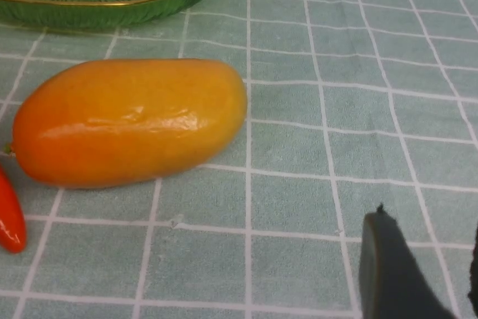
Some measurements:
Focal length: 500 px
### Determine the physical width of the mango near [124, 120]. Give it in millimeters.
It's about 63 millimeters across.

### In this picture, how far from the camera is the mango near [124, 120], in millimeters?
It's roughly 234 millimeters from the lens.

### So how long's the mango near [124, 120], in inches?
I'd say 4 inches.

